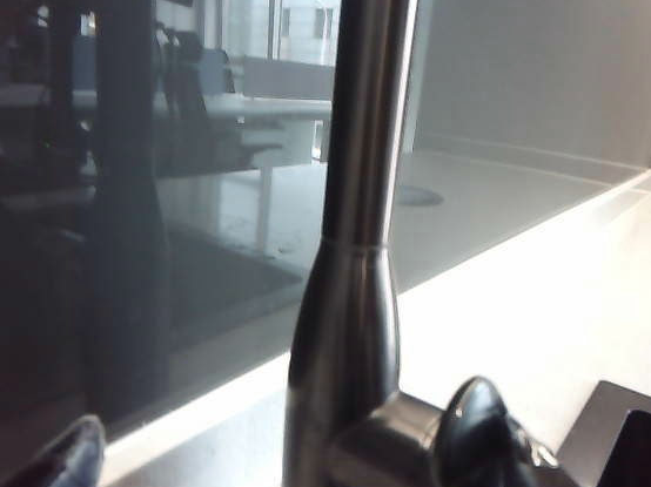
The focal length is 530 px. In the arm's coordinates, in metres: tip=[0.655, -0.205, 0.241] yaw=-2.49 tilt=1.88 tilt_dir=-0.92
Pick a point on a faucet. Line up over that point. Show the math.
Faucet: at (356, 236)
Where the gripper would land: below the image
Gap right in the image ≈ 0.012 m
Gap up in the image ≈ 0.087 m
Image right, in the arm's axes = (cos(yaw), sin(yaw)) = (cos(-2.49), sin(-2.49)) = (-0.795, -0.606)
Image up, in the arm's axes = (-sin(yaw), cos(yaw)) = (0.606, -0.795)
Move = gap right · image right + gap up · image up = 0.012 · (-0.795, -0.606) + 0.087 · (0.606, -0.795) = (0.043, -0.076) m
New position = tip + move = (0.655, -0.205) + (0.043, -0.076) = (0.698, -0.281) m
Distance to move = √(0.043² + (-0.076)²) = 0.087 m
Lined up to begin with (within 0.02 m)? 0.087 ≥ 0.02, so no
